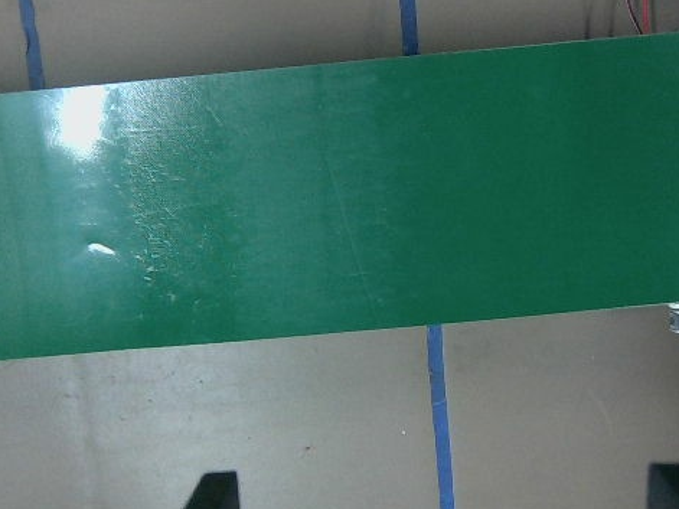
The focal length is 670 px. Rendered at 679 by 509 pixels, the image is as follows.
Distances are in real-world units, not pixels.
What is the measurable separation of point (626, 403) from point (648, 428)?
0.03 m

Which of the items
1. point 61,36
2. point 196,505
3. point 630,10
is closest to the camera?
point 196,505

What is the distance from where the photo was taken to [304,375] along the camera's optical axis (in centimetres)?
46.2

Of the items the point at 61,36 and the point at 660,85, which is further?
the point at 61,36

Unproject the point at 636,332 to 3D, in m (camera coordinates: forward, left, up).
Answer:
(0.439, -0.200, -0.053)

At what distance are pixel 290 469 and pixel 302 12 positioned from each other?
0.31 metres

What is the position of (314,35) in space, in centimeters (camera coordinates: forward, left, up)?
(42.5, 1.5, 13.9)

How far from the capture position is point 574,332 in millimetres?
442

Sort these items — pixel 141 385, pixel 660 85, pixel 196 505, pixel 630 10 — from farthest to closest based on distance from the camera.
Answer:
pixel 141 385 → pixel 630 10 → pixel 660 85 → pixel 196 505

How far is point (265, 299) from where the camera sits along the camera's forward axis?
14.86 inches

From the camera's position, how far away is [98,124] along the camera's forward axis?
369mm

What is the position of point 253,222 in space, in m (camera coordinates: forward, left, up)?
(0.372, 0.047, 0.017)

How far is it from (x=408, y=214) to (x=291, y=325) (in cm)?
9.0

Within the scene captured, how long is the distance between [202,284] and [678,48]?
0.940ft

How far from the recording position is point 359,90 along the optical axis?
1.170 feet

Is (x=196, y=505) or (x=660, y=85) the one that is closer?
(x=196, y=505)

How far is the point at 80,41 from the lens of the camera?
1.434 feet

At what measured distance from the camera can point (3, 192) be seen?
0.38m

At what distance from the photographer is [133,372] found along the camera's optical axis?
0.47 m

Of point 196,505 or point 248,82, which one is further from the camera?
point 248,82

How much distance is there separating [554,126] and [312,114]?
130 mm

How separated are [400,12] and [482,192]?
139 mm

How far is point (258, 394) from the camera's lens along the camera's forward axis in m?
0.47
